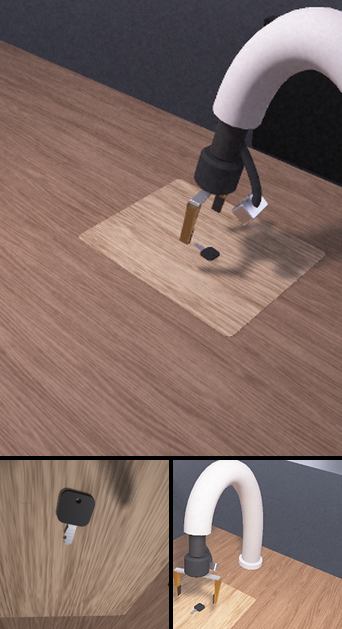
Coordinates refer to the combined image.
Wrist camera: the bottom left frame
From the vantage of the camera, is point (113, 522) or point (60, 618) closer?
point (113, 522)

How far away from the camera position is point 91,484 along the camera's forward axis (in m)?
0.10

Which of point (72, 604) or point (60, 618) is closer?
point (72, 604)

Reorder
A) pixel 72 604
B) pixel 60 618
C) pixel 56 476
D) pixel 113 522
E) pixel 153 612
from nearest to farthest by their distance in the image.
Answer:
pixel 56 476, pixel 113 522, pixel 72 604, pixel 60 618, pixel 153 612

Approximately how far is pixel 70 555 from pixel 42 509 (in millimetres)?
55

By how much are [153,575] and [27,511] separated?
0.543ft

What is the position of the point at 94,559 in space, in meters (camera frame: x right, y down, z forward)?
(0.010, 0.016, 0.150)

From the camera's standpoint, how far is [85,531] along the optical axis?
0.12m

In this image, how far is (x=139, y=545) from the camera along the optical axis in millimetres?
142

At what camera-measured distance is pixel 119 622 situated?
0.909 ft

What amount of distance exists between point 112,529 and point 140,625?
0.28 m

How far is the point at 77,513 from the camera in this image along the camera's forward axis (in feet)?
0.36

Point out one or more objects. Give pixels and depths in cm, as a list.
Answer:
- key (74, 511): 10.8 cm

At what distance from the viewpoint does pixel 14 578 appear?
0.16m

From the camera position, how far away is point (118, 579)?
0.18m

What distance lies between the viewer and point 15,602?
0.19 m

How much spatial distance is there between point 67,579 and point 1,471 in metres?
0.12

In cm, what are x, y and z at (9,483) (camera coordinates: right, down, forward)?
(-5.0, -4.1, 9.5)
